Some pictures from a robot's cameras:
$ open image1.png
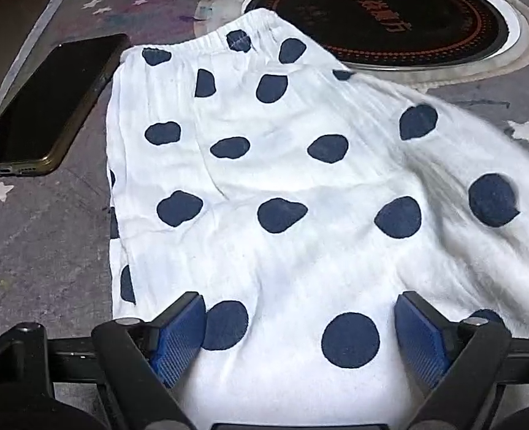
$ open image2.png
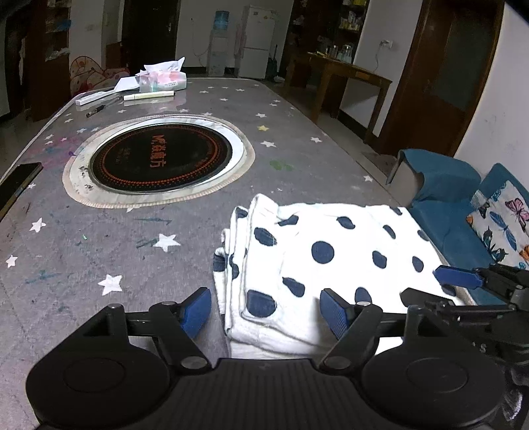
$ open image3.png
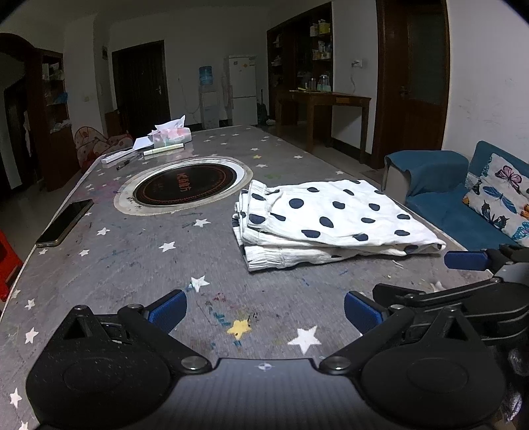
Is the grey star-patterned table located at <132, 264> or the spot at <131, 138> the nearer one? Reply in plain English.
For the grey star-patterned table located at <132, 264> versus the spot at <131, 138>, closer to the camera is the grey star-patterned table located at <132, 264>.
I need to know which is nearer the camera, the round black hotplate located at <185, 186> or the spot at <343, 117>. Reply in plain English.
For the round black hotplate located at <185, 186> versus the spot at <343, 117>, closer to the camera is the round black hotplate located at <185, 186>.
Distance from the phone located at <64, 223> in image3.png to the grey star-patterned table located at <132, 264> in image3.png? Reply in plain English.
The actual distance between the grey star-patterned table located at <132, 264> in image3.png and the phone located at <64, 223> in image3.png is close to 9.9 inches.
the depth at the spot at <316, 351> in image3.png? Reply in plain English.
Looking through the camera, the spot at <316, 351> in image3.png is about 7.4 inches away.
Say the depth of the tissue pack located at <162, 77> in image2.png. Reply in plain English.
Looking through the camera, the tissue pack located at <162, 77> in image2.png is about 21.3 inches away.
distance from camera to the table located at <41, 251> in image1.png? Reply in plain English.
Along the camera's viewing axis, the table located at <41, 251> in image1.png is 8.3 inches out.
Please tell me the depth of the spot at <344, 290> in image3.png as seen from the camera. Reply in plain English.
Along the camera's viewing axis, the spot at <344, 290> in image3.png is 9.6 inches out.
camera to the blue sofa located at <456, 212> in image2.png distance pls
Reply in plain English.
The blue sofa located at <456, 212> in image2.png appears at a camera distance of 41.0 inches.
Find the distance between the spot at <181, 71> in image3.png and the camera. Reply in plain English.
The depth at the spot at <181, 71> in image3.png is 147.8 inches.
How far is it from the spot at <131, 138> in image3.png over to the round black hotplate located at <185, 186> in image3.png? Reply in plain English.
The segment joining the spot at <131, 138> in image3.png and the round black hotplate located at <185, 186> in image3.png has a length of 130.6 inches.
